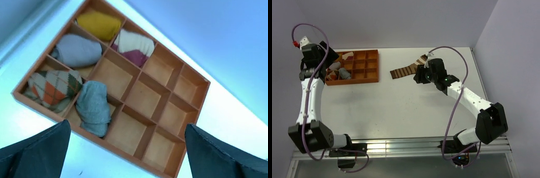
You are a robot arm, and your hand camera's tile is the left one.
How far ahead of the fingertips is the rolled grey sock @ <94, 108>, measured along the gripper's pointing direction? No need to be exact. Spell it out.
fifteen centimetres
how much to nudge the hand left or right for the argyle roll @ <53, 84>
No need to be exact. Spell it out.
thirteen centimetres to the left
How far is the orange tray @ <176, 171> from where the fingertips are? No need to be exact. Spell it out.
thirty-two centimetres
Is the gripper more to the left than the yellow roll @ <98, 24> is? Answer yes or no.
no
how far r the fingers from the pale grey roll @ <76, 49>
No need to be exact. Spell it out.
twenty-eight centimetres
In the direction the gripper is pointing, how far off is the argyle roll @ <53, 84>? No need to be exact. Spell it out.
fifteen centimetres
